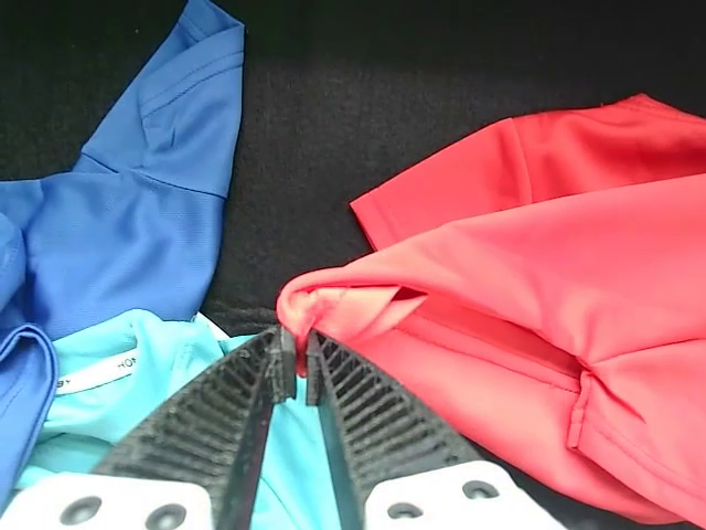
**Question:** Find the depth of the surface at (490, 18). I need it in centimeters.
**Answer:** Looks like 26.9 cm.

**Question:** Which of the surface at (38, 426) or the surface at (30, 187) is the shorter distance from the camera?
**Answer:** It's the surface at (38, 426).

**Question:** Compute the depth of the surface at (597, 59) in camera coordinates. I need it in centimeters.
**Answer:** Depth: 26.1 cm.

